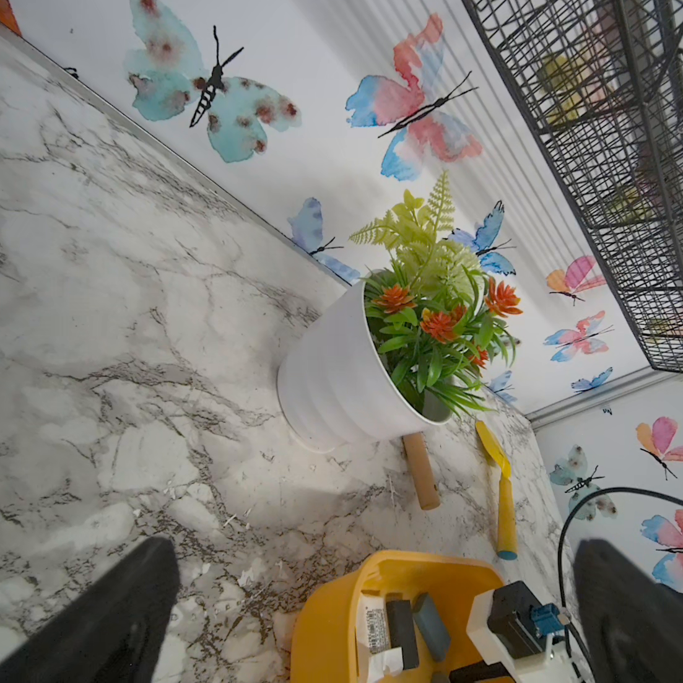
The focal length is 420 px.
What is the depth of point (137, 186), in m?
0.338
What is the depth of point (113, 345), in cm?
26.7
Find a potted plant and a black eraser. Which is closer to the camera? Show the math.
Potted plant: at (381, 371), depth ≈ 28.4 cm
Black eraser: at (401, 630), depth ≈ 33.7 cm
Comparison: 28.4 < 33.7
Closer: potted plant
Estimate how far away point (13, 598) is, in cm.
18.3
